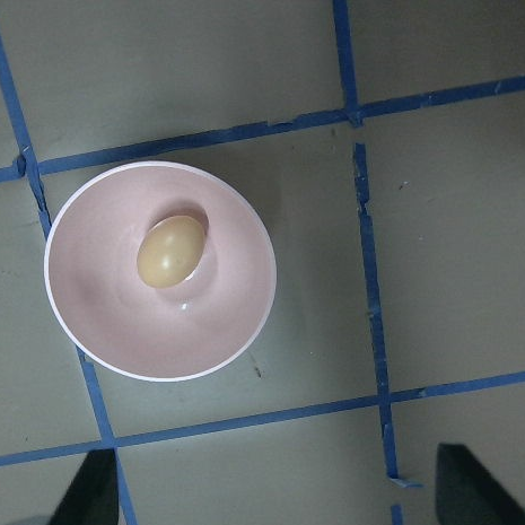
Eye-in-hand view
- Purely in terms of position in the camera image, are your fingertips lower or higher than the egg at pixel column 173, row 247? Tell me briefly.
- In the camera image, the fingertips appear lower than the egg at pixel column 173, row 247.
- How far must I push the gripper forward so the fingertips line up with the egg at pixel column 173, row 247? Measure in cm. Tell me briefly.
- 20.9 centimeters forward.
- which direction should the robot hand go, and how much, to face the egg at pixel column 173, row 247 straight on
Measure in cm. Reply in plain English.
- 5.5 centimeters to the left and 5.2 centimeters up, then it's aligned.
